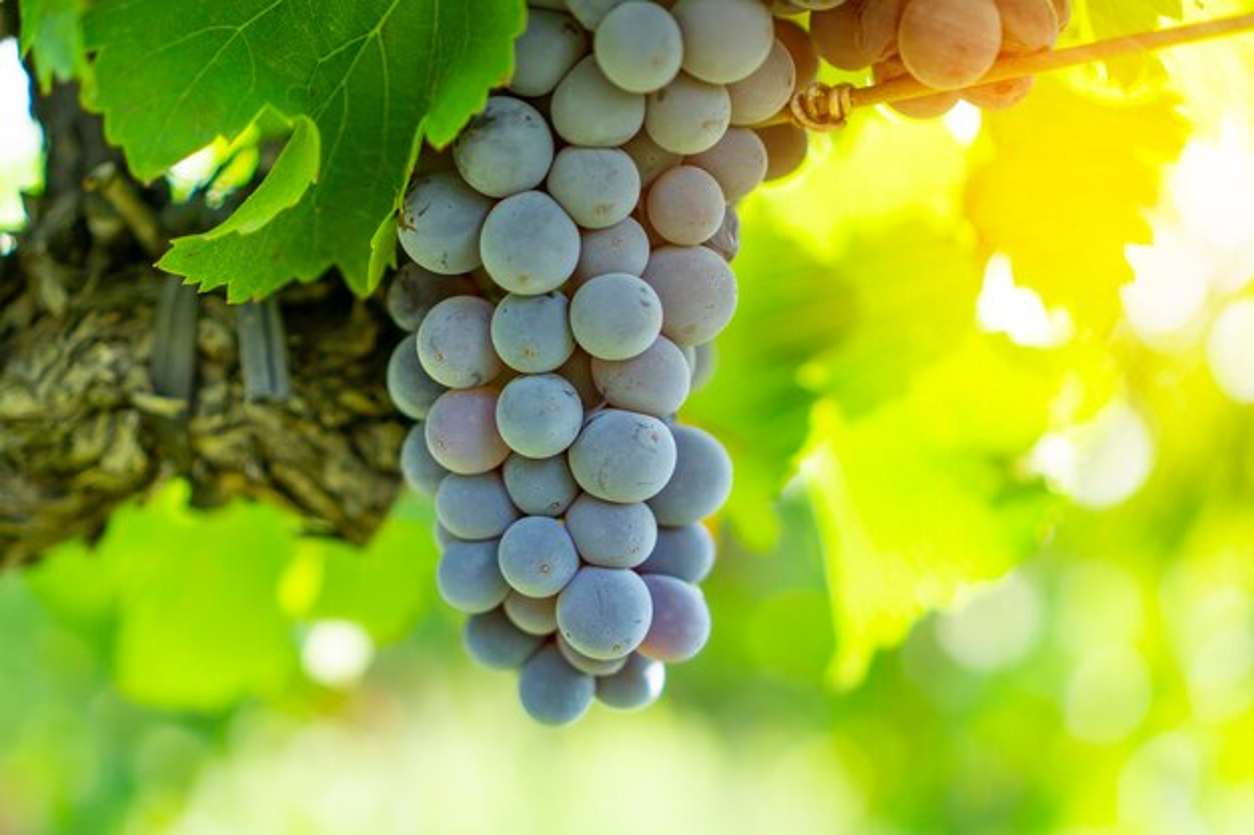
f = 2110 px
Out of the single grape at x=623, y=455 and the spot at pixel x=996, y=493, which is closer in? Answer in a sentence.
Of the single grape at x=623, y=455 and the spot at pixel x=996, y=493, the lower depth value goes to the single grape at x=623, y=455.
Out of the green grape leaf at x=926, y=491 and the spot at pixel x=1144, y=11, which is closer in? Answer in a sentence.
Of the green grape leaf at x=926, y=491 and the spot at pixel x=1144, y=11, the lower depth value goes to the spot at pixel x=1144, y=11.
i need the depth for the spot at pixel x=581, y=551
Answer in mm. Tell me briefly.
The spot at pixel x=581, y=551 sits 332 millimetres from the camera.
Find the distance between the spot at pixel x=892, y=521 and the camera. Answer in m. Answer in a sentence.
The estimated depth of the spot at pixel x=892, y=521 from the camera is 0.498 metres.
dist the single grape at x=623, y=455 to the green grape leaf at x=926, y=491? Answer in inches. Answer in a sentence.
Measured in 3D, the distance from the single grape at x=623, y=455 to the green grape leaf at x=926, y=491 is 7.3 inches.
